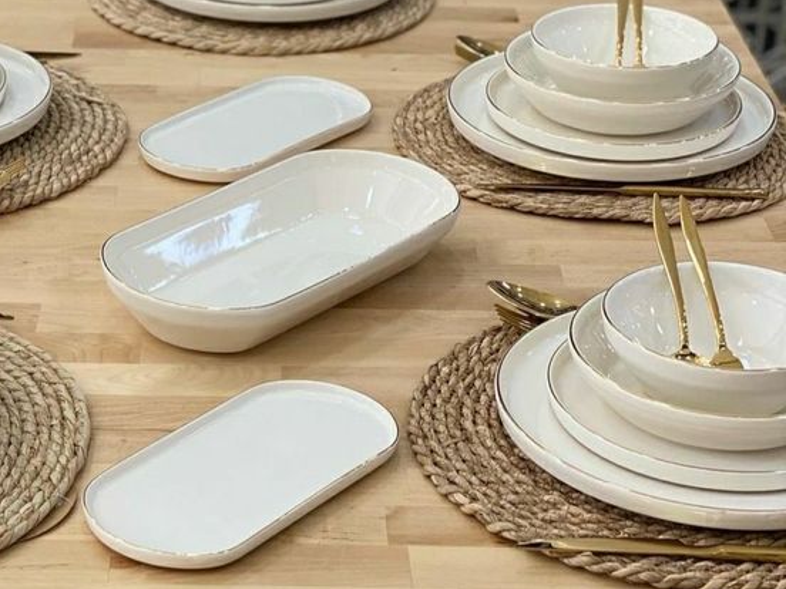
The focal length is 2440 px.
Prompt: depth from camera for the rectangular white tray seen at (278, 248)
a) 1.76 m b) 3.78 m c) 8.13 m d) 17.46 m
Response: a

